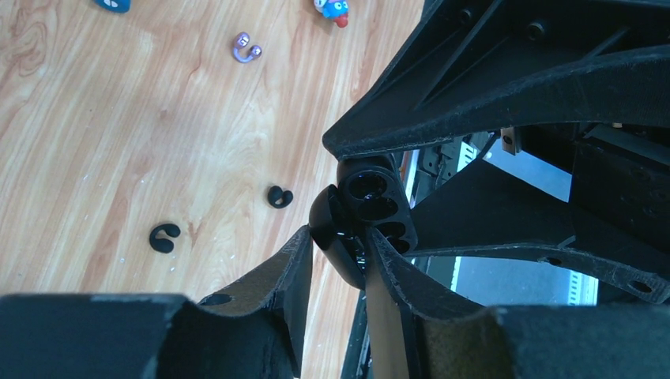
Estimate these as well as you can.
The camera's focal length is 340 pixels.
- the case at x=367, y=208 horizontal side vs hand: Right
